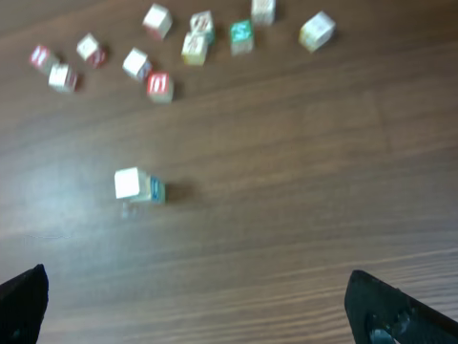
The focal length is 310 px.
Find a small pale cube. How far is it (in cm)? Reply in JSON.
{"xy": [319, 28], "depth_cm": 42.4}
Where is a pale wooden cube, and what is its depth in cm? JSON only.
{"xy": [136, 65], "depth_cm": 47.3}
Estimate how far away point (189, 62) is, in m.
0.485
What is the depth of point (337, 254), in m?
0.388
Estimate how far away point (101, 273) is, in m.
0.448
